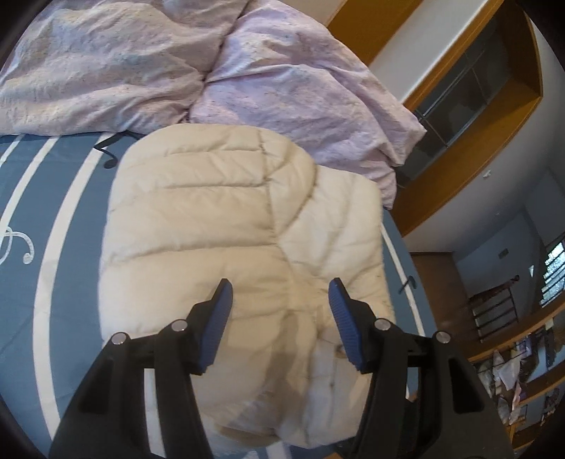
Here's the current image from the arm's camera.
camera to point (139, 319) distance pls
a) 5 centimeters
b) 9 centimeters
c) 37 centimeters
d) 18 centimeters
b)
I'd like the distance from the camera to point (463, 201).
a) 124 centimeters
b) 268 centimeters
a)
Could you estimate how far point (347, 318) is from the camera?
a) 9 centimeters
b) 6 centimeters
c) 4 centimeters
a)
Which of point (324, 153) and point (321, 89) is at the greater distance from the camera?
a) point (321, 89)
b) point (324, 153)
b)
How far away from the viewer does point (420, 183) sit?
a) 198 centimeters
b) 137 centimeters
b)
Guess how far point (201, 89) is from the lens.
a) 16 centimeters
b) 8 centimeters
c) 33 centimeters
c)
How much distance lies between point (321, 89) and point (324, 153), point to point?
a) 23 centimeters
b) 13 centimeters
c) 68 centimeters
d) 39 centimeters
b)
